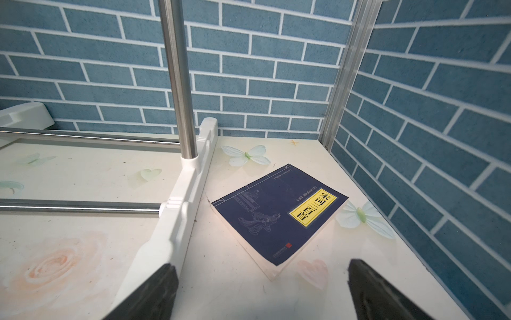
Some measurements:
L/R offset from the jaws to the dark blue book: right 2.5 centimetres
the dark blue book ahead of fingertips along the gripper's pointing direction: 15.3 centimetres
